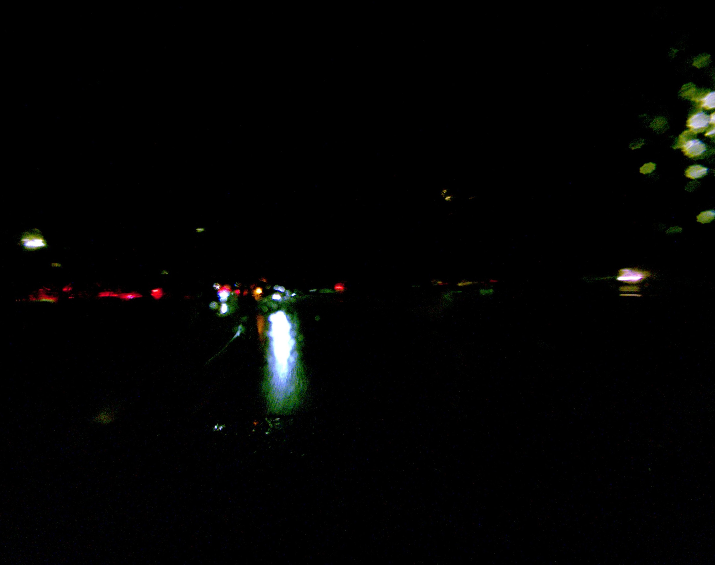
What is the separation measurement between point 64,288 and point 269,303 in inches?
372

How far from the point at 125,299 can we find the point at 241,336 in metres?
4.54

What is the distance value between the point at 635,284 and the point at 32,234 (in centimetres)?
3976

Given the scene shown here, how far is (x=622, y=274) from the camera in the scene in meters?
27.7

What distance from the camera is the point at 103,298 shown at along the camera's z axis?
27.5 ft

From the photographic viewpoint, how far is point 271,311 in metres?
15.2

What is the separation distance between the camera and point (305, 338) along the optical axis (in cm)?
766

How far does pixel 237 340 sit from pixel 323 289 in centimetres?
2584

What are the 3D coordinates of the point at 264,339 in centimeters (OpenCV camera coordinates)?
(-291, 167, 771)

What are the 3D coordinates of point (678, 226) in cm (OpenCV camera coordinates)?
(4464, -823, 3503)

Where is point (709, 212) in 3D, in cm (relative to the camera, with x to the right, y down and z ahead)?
(4549, -947, 3260)

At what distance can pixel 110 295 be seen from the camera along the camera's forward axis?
8.08 metres

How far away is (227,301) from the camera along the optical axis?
26908mm

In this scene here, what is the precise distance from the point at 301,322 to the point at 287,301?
19.4 ft

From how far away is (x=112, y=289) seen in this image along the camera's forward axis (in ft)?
25.8

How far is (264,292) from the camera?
53.3 feet

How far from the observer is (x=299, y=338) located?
762 centimetres
